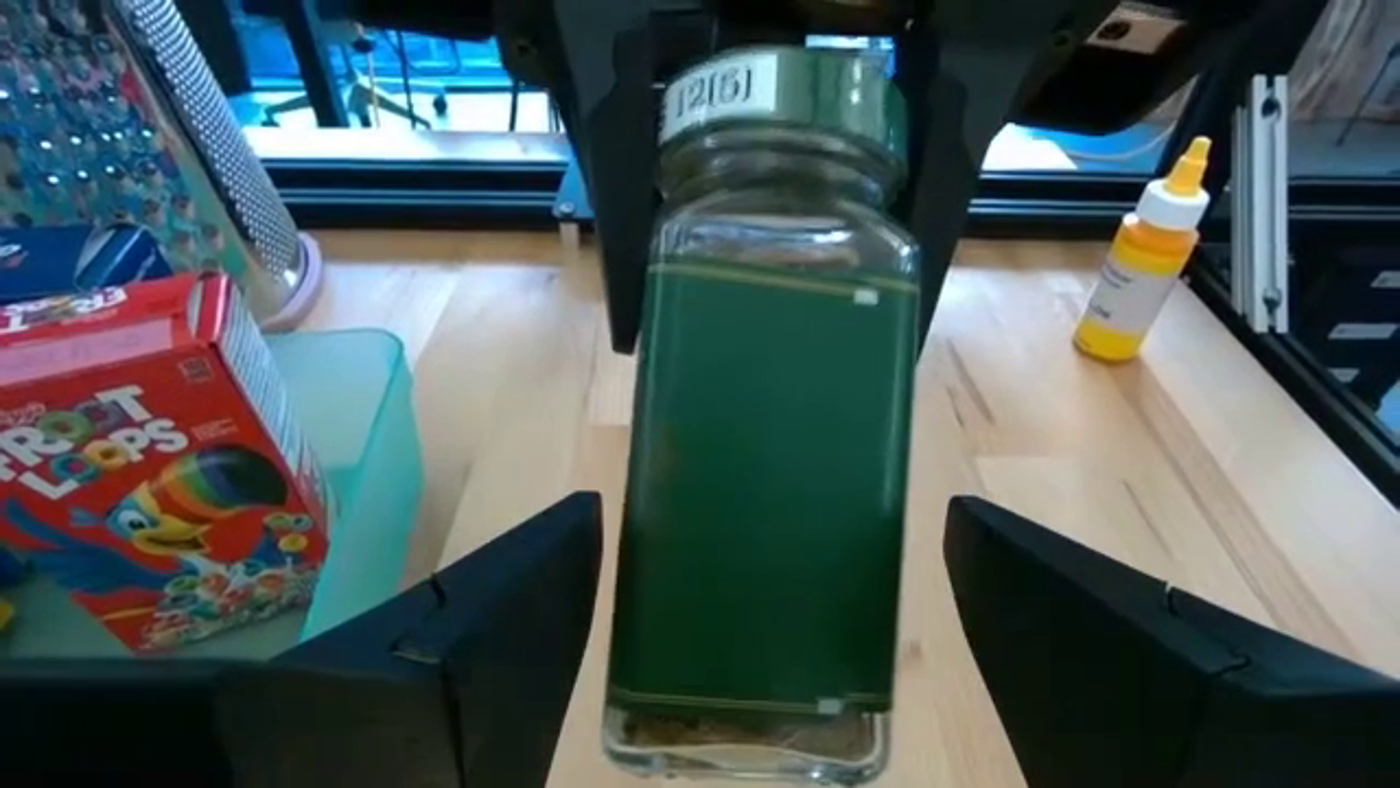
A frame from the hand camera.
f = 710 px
Scanning the photo bottom row first and moving up, which gets encountered later, the jar or the cap at x=819, y=88?
Answer:
the cap
Which side of the cap at x=819, y=88 is the small yellow bottle at x=1153, y=241 not on, left or right?
Answer:
left
If a ripple spread out evenly in all directions from the camera, which object would it pass first, the jar or the small yellow bottle at x=1153, y=241?
Answer:
the jar
If the gripper traveled in a straight line from the camera to each object, which trip would be longer, the small yellow bottle at x=1153, y=241 or the jar?
Answer:
the small yellow bottle
Say the small yellow bottle at x=1153, y=241 is blown rightward. Does it drift toward the edge or the middle of the image?
Answer:
the edge
